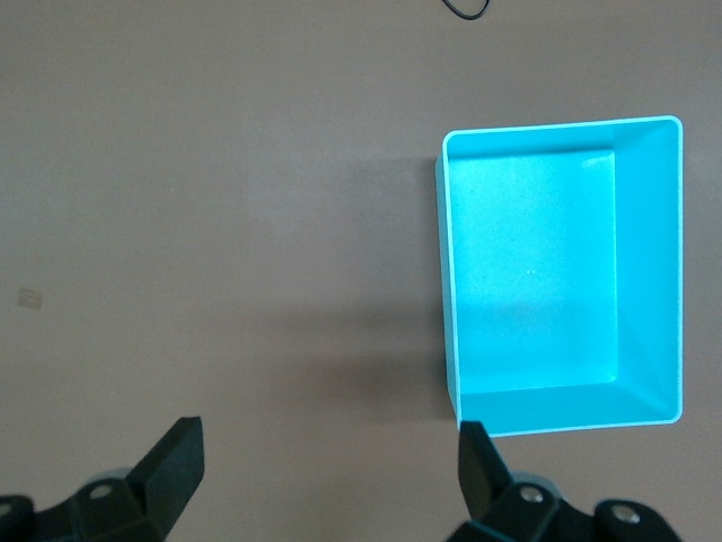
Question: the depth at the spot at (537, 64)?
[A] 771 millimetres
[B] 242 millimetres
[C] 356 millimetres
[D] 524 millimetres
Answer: [D] 524 millimetres

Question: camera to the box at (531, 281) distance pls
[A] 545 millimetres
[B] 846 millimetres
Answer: [A] 545 millimetres

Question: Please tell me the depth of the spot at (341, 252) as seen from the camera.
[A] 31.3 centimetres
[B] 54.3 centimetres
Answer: [B] 54.3 centimetres

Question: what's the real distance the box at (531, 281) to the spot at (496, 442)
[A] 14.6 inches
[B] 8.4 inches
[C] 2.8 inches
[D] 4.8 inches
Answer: [B] 8.4 inches

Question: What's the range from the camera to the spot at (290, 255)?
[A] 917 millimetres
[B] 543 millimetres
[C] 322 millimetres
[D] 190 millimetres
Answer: [B] 543 millimetres

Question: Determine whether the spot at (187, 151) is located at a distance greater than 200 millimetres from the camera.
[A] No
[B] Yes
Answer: [B] Yes

